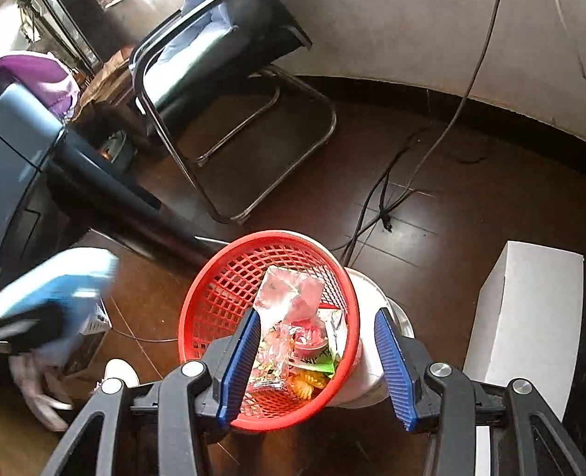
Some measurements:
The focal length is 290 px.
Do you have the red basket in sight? yes
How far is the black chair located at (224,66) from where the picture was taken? ~58.1 centimetres
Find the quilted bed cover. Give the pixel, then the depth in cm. I can't find the quilted bed cover in this picture.
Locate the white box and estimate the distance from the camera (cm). (526,322), 26.5 centimetres
